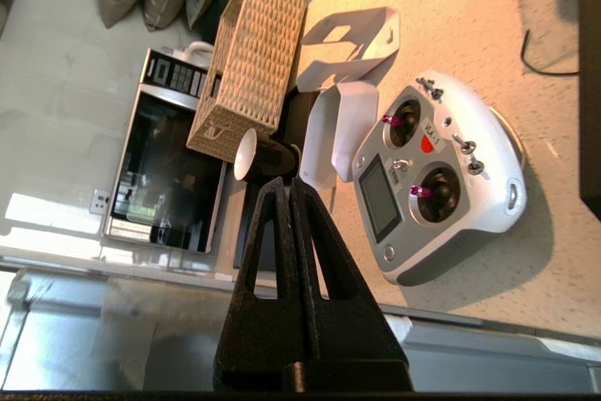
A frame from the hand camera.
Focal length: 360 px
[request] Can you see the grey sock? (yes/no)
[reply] no
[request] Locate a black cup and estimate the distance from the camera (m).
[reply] <264, 159>, 0.595 m
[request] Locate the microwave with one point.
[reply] <167, 179>
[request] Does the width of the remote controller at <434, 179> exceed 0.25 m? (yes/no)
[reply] no
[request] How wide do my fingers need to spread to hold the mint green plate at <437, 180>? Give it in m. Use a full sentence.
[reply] This image doesn't seem to have a mint green plate in it.
